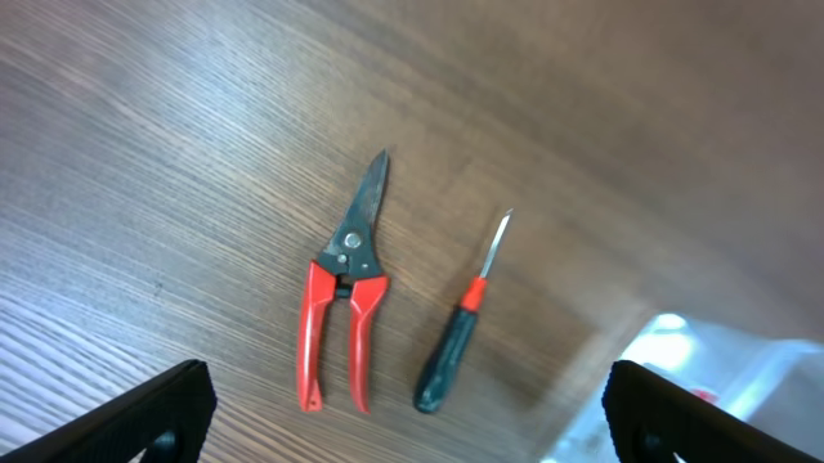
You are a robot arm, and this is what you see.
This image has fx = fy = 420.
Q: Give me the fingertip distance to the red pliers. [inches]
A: ~7.0 in
